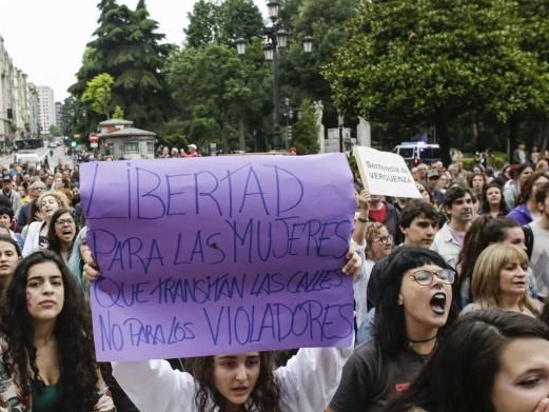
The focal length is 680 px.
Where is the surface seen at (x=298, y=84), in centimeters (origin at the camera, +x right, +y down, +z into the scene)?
(131, -699, 4014)

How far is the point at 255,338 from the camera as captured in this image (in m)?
2.50

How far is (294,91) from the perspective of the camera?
4038 centimetres

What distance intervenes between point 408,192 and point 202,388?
129 inches

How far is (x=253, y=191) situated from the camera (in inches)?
97.5

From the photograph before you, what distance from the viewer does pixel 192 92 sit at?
43.3 meters

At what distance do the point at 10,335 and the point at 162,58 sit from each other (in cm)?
5044

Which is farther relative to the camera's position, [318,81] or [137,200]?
[318,81]

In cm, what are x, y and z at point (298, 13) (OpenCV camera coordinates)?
(140, -1205, 4364)

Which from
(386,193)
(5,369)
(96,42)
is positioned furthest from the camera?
(96,42)

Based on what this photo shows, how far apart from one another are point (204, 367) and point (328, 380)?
50cm

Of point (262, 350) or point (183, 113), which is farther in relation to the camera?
point (183, 113)

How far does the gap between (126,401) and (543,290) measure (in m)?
3.98

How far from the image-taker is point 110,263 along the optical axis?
7.88ft

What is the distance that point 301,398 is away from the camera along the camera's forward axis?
8.88ft

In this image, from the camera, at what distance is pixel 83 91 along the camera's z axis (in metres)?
52.5

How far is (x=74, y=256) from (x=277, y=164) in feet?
10.4

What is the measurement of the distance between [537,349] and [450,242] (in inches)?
166

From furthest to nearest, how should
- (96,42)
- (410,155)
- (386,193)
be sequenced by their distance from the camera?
1. (96,42)
2. (410,155)
3. (386,193)

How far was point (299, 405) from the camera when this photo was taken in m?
2.71

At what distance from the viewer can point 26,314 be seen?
3066mm

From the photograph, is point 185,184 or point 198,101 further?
point 198,101

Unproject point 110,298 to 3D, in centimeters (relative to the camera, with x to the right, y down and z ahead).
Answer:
(-60, 34, 241)
